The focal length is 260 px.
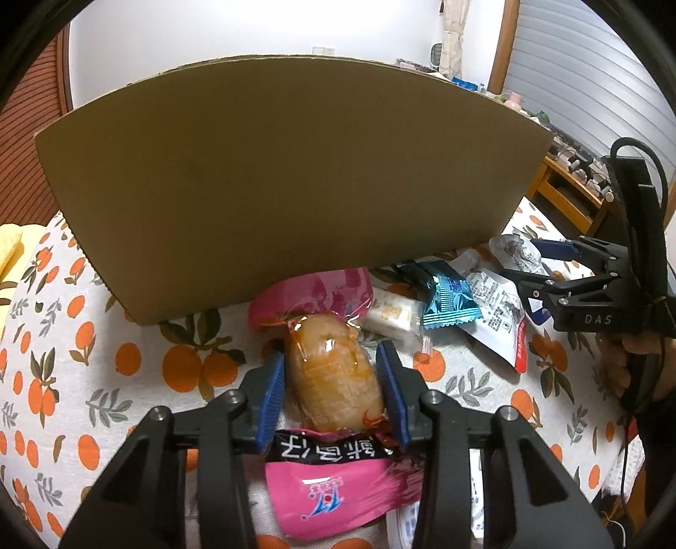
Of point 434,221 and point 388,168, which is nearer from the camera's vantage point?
point 388,168

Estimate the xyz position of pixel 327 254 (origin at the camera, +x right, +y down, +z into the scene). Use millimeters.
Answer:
(-4, -14, 138)

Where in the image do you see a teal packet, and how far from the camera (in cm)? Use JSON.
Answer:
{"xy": [448, 300], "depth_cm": 13.4}

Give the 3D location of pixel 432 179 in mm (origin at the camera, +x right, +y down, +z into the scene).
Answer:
(50, -52, 121)

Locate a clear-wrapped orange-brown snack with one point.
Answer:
(334, 372)

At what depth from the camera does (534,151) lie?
129mm

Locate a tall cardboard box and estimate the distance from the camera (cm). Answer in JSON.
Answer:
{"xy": [292, 178], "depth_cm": 9.2}

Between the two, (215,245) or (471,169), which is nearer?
(215,245)

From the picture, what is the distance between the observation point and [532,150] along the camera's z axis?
12.8 centimetres

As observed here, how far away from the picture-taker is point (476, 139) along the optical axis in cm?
10.6

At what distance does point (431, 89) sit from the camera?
0.077m

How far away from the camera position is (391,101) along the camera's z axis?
78 millimetres

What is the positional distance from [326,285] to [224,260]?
4.9cm

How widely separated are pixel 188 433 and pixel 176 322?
0.084m

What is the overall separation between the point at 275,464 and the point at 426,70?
224.6 centimetres

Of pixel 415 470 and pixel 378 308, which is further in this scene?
pixel 378 308

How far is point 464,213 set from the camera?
0.518ft

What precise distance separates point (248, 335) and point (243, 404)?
0.199 ft

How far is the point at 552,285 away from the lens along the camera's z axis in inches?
4.86

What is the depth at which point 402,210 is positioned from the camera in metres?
0.133

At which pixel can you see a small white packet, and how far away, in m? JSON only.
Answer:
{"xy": [391, 317], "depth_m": 0.130}
